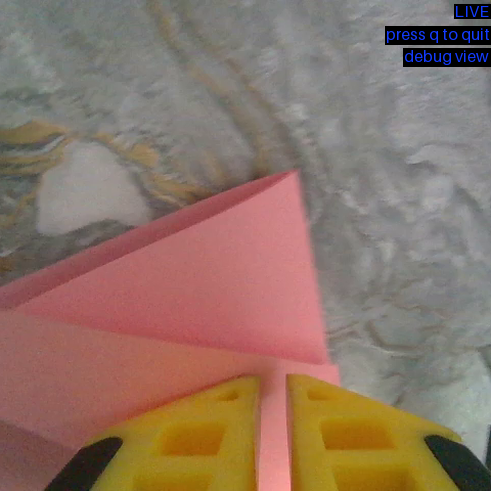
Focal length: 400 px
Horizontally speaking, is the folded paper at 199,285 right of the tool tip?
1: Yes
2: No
2
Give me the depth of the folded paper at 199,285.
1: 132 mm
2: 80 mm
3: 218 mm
2
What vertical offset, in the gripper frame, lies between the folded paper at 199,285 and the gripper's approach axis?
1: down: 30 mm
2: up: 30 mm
2
